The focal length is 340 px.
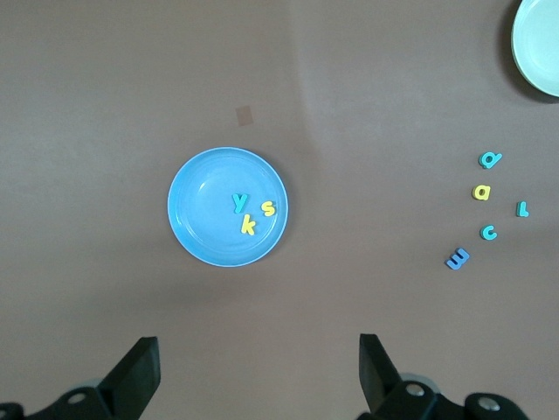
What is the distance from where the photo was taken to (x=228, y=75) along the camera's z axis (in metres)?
0.547

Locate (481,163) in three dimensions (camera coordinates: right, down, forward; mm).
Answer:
(333, -84, 561)

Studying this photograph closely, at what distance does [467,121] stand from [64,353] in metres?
0.821

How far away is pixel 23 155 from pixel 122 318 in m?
0.328

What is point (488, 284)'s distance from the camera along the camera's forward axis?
0.596 m

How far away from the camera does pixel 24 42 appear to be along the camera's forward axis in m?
0.541

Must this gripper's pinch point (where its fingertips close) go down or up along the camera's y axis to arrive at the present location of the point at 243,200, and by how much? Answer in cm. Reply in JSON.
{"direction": "up", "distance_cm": 8.4}

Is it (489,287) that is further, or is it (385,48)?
(489,287)

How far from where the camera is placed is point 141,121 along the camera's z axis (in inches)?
21.96

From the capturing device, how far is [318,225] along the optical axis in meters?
0.582

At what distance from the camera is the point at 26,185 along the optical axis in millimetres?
574

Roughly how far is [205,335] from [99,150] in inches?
14.63

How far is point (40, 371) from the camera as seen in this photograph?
2.048 ft

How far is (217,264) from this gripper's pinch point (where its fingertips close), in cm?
41.7

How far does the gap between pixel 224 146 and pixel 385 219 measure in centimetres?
29.9

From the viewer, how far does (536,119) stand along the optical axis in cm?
55.4

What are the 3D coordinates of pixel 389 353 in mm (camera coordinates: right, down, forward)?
(196, 256, 616)

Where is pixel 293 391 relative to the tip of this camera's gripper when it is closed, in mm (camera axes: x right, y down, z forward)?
(32, 269, 464)

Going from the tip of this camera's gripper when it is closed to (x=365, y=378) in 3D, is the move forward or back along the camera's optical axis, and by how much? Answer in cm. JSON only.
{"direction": "back", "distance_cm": 2.5}

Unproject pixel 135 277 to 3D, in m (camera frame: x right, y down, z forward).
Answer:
(-0.259, 0.113, 0.597)

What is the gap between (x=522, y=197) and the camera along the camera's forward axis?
57.3 centimetres

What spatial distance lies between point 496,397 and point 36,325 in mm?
739

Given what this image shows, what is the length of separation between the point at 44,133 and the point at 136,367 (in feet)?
1.926

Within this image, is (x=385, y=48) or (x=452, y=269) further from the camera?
(x=452, y=269)

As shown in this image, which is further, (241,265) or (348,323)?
(348,323)
